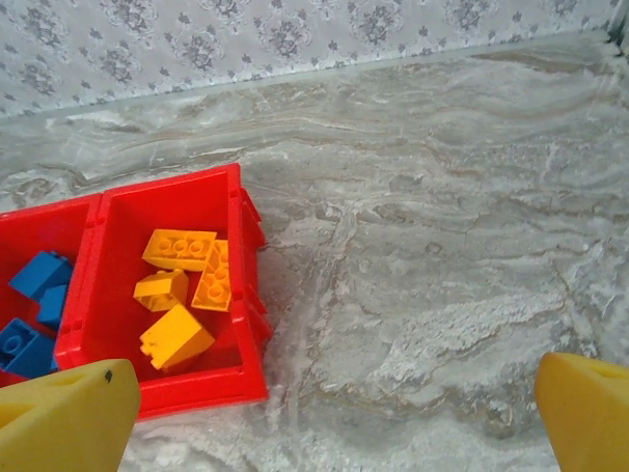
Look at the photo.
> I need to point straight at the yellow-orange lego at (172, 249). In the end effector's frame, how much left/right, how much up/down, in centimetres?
left: 15; down: 11
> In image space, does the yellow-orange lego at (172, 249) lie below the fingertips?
no
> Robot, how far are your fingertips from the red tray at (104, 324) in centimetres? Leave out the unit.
26
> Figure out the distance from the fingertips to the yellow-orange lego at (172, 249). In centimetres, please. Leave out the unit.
31
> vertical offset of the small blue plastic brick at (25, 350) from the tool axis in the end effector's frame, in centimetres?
down: 15
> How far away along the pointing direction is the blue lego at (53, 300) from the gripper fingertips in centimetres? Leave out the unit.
21
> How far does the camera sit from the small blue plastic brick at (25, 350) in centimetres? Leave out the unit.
31
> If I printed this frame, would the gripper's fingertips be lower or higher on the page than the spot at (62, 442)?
higher
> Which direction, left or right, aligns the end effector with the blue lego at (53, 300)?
left
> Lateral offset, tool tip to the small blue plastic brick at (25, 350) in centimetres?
left: 23
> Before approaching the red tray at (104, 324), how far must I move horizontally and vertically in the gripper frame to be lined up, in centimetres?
left: 17; down: 12
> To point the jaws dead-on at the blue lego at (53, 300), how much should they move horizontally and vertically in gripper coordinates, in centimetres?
left: 24; down: 13
